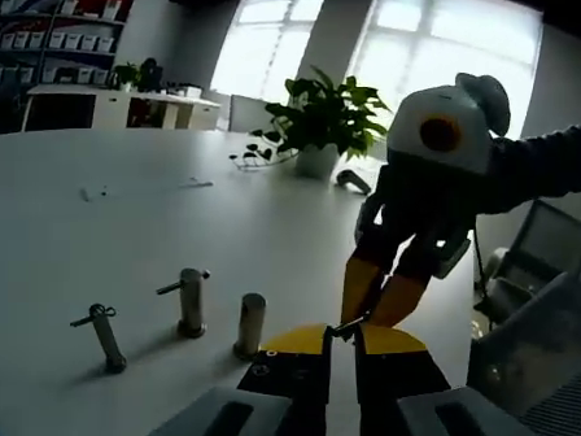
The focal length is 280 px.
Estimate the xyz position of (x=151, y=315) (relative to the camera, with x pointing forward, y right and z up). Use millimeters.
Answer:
(233, -140, -95)

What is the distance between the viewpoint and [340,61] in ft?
8.403

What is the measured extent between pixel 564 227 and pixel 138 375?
194.1 cm

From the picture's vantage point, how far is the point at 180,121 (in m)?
3.135

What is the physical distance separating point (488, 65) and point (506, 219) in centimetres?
150.2

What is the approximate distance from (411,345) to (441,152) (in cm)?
12.2

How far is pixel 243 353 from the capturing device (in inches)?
8.77

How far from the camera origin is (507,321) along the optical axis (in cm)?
26.0

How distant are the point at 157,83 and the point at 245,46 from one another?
1.463 metres

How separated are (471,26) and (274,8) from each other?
2.754m

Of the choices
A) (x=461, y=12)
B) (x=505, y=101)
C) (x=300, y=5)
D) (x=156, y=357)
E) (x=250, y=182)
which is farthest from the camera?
(x=300, y=5)

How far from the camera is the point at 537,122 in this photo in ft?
5.216

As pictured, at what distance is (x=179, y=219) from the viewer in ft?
1.376

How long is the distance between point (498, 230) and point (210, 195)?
98.47 inches

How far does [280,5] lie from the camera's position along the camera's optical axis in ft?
10.204

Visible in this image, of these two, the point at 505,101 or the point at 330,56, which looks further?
the point at 330,56

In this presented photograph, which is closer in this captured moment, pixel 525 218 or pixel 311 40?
pixel 525 218

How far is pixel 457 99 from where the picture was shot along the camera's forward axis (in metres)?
0.136

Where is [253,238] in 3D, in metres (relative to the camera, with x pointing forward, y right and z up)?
(0.433, -0.059, -0.032)

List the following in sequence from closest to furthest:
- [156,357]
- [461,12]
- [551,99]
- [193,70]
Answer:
[156,357] < [551,99] < [461,12] < [193,70]

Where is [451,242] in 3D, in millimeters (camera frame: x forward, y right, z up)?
(149, 99, -16)

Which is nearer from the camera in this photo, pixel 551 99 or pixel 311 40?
pixel 551 99

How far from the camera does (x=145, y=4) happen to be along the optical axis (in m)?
3.437
